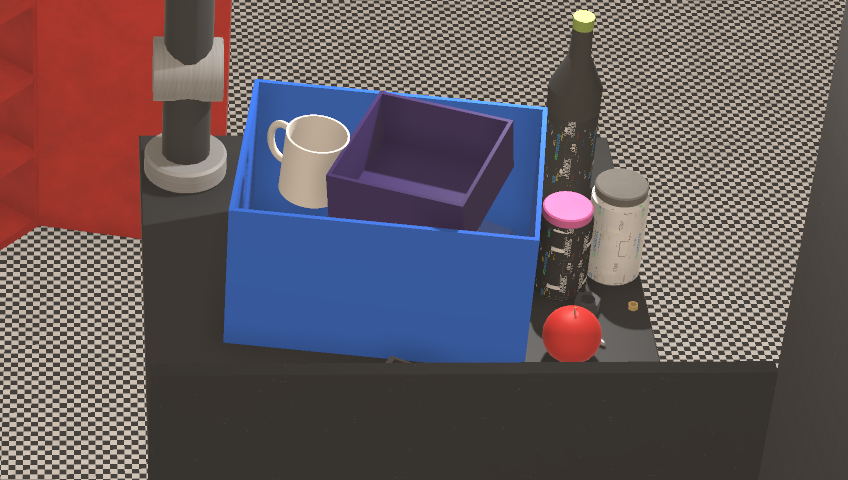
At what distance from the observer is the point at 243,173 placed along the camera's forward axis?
3955 millimetres

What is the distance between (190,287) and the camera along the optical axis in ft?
13.345

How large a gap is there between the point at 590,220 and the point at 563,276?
0.089 m

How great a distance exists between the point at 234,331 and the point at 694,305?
1.517 metres

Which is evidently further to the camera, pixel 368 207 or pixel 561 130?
pixel 561 130

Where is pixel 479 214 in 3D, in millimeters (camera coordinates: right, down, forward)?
(73, -33, 3926)

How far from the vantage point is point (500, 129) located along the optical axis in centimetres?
399.0

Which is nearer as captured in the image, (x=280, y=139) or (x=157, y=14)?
(x=280, y=139)

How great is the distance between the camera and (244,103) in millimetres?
5689

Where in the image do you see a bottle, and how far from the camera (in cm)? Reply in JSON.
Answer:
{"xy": [573, 114], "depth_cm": 417.2}

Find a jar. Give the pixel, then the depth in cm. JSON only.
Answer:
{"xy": [564, 245], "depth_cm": 403.6}

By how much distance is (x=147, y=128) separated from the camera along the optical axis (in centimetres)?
518.3

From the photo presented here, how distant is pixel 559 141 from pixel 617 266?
212mm

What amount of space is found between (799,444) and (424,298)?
3.035 ft

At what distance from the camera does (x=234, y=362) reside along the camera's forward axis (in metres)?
3.949

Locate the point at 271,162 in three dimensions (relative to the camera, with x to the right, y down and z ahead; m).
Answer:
(-0.211, -0.107, 4.160)

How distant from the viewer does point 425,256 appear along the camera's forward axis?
12.697 ft

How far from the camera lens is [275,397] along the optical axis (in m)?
3.343

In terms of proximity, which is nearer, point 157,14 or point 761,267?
point 157,14
